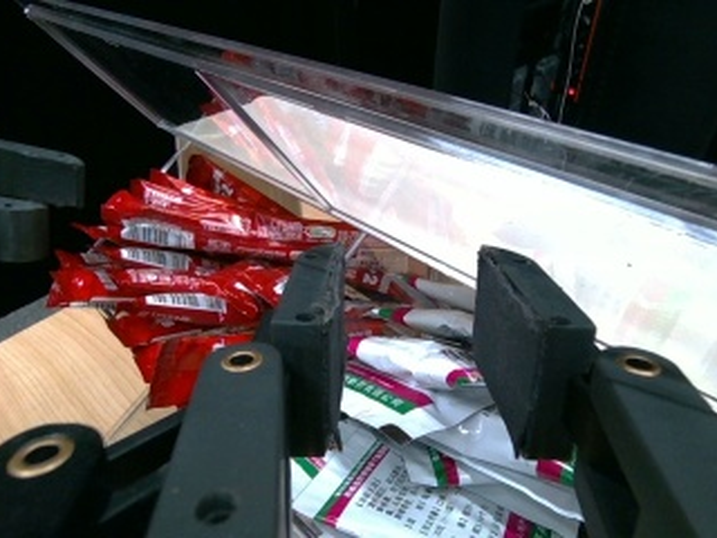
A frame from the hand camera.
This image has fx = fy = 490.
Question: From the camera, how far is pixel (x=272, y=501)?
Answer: about 1.9 inches

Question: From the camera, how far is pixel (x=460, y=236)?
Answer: about 6.9 inches

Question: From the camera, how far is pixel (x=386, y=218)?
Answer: about 7.5 inches

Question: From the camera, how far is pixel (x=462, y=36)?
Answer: about 52.1 inches

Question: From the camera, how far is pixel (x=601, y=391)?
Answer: about 2.4 inches

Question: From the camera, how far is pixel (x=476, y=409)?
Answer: about 6.0 inches

